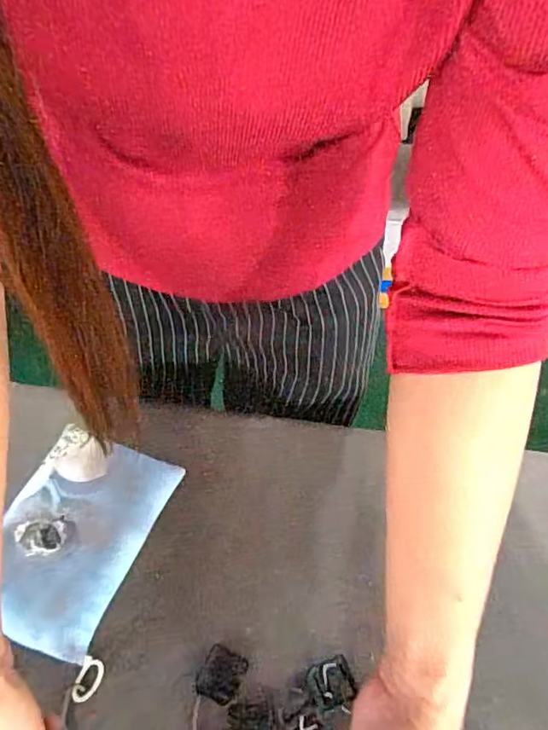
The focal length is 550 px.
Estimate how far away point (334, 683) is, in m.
0.39
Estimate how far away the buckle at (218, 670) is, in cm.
39.3
